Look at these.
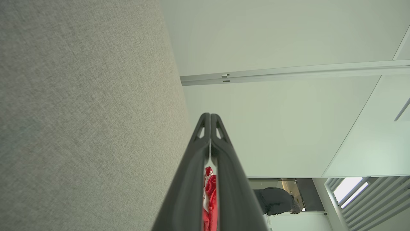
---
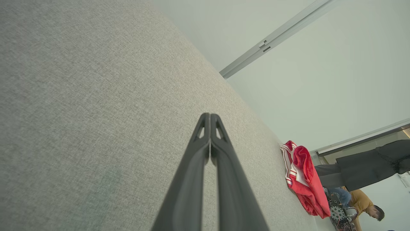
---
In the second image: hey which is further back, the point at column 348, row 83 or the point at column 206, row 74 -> the point at column 348, row 83
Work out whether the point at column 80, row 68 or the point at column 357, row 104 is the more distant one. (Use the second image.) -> the point at column 357, row 104
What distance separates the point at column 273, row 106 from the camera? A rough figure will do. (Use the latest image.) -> 91 cm
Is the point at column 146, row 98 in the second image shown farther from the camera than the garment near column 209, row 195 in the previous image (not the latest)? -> no
